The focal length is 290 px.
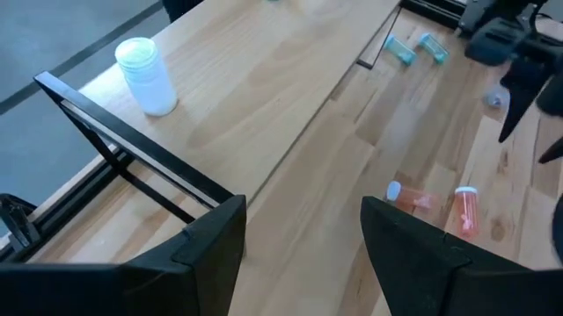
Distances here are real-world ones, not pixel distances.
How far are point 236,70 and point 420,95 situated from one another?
1.171ft

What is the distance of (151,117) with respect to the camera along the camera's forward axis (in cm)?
25.5

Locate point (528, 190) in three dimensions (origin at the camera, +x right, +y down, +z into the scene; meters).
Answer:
(0.364, 0.045, 0.419)

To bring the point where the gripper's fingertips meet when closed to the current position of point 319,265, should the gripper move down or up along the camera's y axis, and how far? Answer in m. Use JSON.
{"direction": "down", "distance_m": 0.109}

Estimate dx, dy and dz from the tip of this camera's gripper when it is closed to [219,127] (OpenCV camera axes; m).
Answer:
(-0.067, -0.048, 0.146)

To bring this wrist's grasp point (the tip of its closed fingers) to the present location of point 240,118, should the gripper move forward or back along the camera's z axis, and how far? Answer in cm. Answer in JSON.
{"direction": "forward", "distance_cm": 15.3}

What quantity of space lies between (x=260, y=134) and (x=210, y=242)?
0.632 feet

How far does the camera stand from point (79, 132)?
4.377 ft

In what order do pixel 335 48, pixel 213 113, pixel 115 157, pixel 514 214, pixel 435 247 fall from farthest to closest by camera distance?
pixel 514 214 → pixel 115 157 → pixel 335 48 → pixel 213 113 → pixel 435 247

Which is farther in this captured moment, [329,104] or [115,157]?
[329,104]

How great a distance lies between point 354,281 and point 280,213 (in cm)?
12.2

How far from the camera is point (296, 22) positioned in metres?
0.334

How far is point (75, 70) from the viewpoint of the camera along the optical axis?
59.65 inches

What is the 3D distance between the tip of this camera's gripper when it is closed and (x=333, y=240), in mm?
271

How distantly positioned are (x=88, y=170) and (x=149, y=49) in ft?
0.784

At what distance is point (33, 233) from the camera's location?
0.316m

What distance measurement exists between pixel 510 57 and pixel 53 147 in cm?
162.9

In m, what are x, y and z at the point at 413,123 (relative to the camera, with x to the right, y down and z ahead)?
(0.212, -0.061, 0.465)

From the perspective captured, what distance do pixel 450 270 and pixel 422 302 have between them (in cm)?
1.6

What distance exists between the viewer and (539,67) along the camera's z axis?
0.249 meters

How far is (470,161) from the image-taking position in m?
0.436

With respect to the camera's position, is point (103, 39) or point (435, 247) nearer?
point (435, 247)

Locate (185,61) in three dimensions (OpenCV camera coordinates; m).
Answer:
(-0.100, -0.102, 0.290)

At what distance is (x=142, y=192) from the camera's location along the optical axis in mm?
373

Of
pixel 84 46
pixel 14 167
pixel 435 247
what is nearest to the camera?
pixel 435 247

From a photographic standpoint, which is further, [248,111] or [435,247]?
[248,111]

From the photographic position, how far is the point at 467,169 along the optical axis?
0.429m
